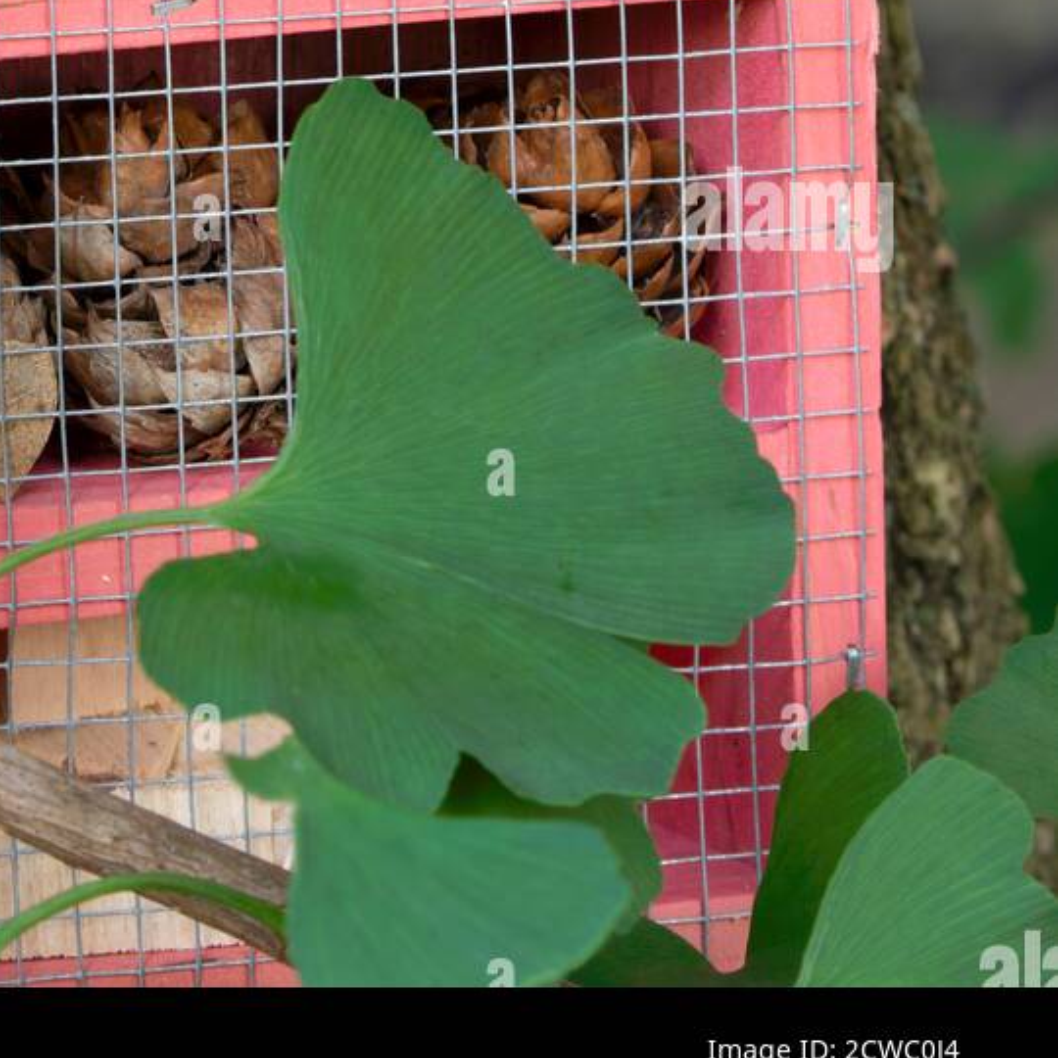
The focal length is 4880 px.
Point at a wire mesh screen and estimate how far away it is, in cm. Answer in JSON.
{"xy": [177, 355], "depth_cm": 54.7}
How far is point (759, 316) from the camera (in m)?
0.566
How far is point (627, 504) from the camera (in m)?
0.490
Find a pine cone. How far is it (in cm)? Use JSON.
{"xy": [592, 185], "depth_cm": 56.0}
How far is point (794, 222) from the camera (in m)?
0.560
